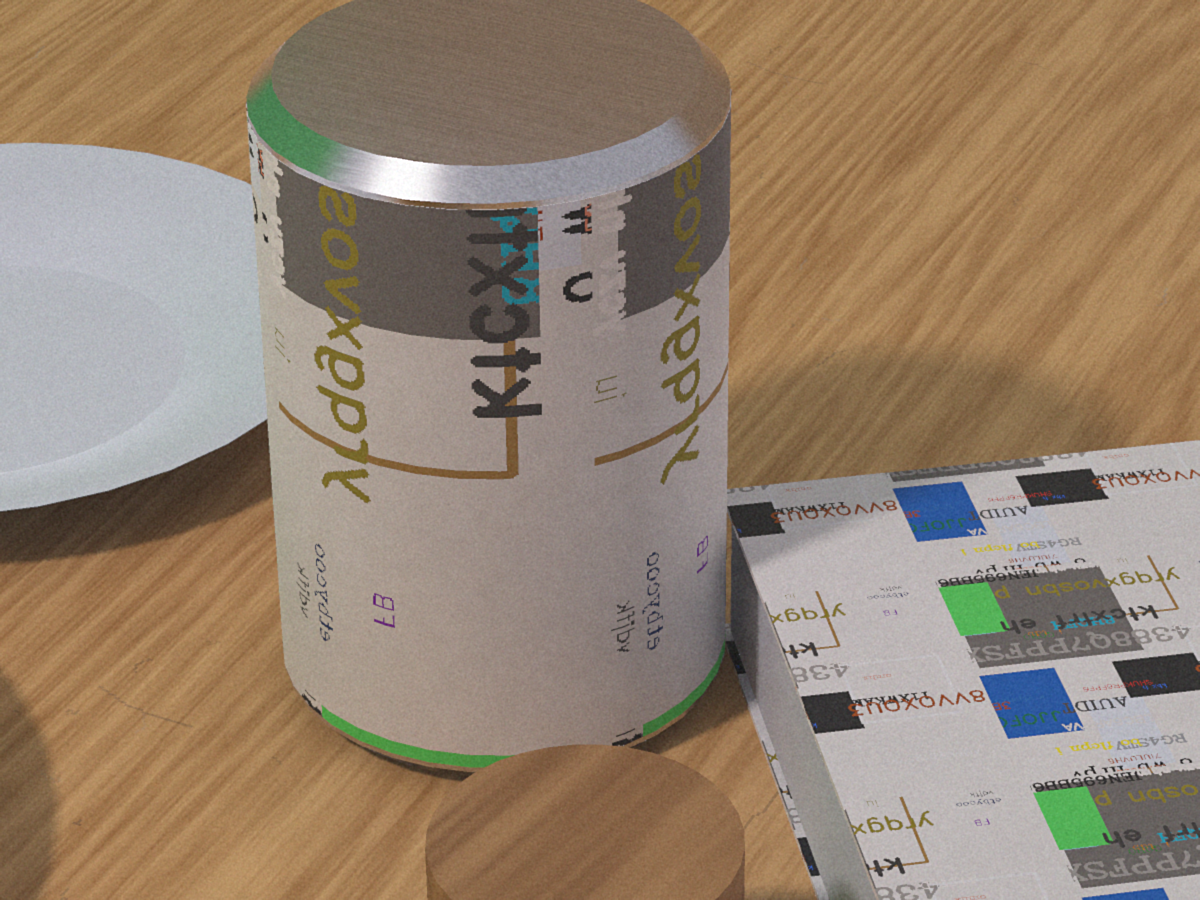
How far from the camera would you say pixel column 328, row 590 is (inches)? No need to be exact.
~22 inches.
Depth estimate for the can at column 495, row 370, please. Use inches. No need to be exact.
~21 inches.
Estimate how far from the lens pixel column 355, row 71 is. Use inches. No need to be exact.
~21 inches.
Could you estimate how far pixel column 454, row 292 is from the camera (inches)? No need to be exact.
~21 inches.
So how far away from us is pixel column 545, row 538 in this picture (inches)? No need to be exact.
~22 inches.
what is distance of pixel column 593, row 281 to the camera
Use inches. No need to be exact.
~21 inches.
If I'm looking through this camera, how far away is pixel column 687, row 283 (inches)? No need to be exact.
~21 inches.
